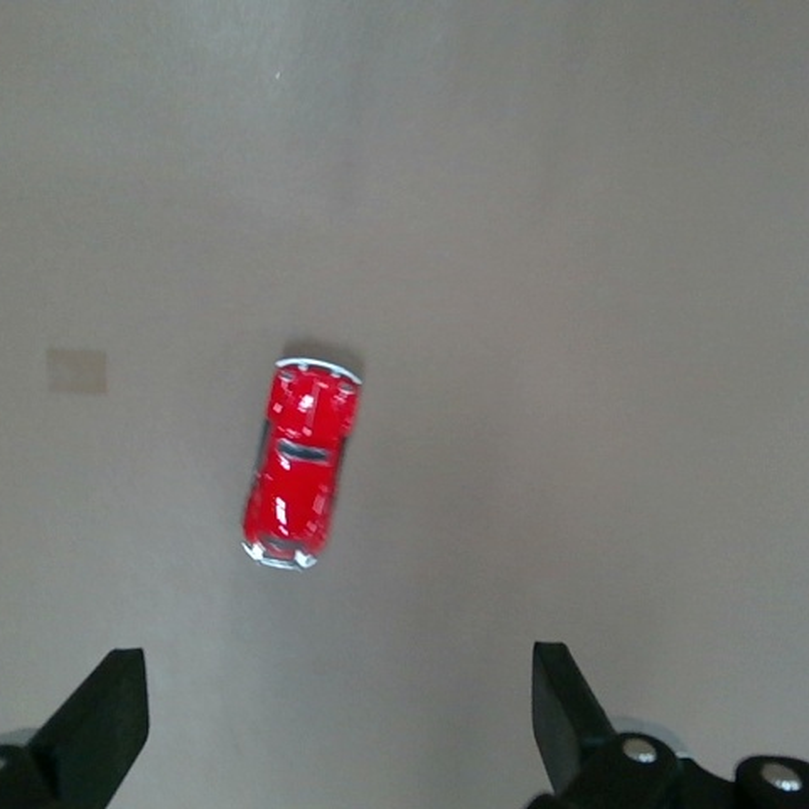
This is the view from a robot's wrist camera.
Q: How far left or right of the fingertips is the toy at (300, 460) in mm?
A: Around 32 mm to the left.
Q: Along the gripper's axis, how far is the toy at (300, 460) ahead of the jaws in mm?
A: 168 mm ahead.
Q: Does the hand have to go higher or lower in its camera image to point at the toy at (300, 460)?
A: That's a move up.
